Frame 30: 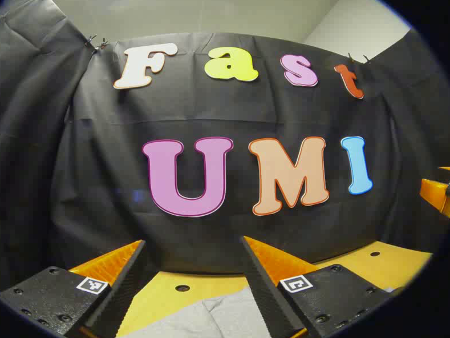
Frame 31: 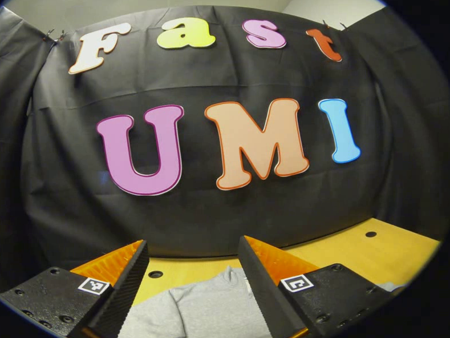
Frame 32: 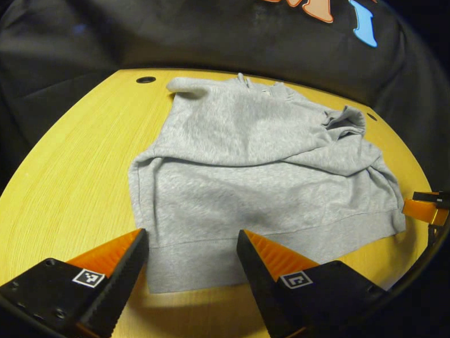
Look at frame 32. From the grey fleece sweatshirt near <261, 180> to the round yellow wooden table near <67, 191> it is 9 inches.
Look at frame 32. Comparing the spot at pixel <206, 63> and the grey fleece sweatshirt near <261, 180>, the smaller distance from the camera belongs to the grey fleece sweatshirt near <261, 180>.
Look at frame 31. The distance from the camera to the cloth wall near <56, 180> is 18 inches.
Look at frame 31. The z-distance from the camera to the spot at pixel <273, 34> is 24 inches.
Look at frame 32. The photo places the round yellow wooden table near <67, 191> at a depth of 6 inches.
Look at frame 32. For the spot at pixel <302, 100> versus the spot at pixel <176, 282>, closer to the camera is the spot at pixel <176, 282>.
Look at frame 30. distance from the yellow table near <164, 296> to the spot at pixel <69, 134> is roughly 31 inches
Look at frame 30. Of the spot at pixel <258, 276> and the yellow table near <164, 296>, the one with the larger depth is the yellow table near <164, 296>.
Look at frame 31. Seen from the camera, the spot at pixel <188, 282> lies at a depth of 18 inches.
